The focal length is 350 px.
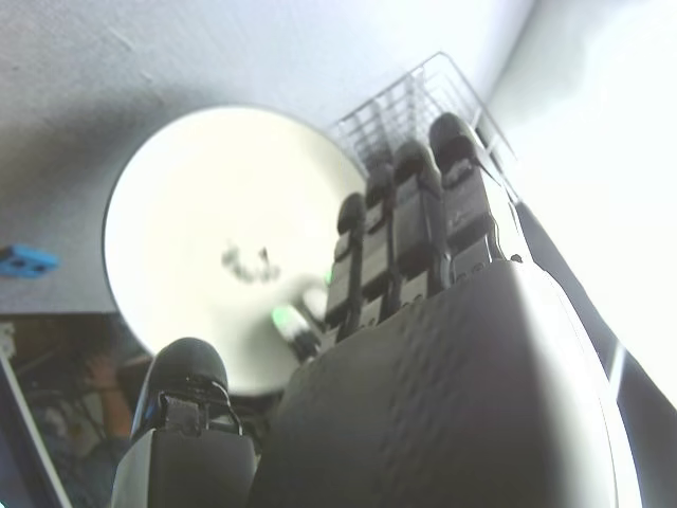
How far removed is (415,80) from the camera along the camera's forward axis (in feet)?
1.171

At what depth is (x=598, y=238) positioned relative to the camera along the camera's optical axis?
0.503 m

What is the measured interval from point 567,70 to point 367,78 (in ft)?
0.809

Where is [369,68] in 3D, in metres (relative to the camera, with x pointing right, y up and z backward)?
(0.006, 0.174, -0.300)

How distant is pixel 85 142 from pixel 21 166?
0.037 meters

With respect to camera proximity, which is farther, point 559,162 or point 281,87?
point 559,162

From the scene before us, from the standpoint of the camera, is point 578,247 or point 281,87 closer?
point 281,87

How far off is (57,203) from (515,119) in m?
0.526

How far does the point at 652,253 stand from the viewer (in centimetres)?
44.5

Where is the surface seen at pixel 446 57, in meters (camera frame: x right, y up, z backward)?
(0.086, 0.216, -0.353)

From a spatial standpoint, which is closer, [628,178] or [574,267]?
[628,178]

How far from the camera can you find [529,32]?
15.41 inches

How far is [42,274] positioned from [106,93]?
0.686 ft

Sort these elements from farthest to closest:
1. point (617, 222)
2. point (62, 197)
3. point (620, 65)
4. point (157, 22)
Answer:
point (617, 222), point (620, 65), point (62, 197), point (157, 22)

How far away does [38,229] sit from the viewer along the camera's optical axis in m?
0.254

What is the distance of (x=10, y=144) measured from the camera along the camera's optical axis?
18.5 centimetres

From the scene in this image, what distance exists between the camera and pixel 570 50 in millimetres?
373

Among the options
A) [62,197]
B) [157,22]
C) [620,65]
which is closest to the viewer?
[157,22]

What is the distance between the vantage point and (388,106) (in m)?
0.371

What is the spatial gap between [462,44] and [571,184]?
26.0 centimetres

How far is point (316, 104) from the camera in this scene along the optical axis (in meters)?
0.305

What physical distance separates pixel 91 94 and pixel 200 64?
0.062 metres

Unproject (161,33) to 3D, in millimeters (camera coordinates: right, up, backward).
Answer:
(-105, 124, -179)
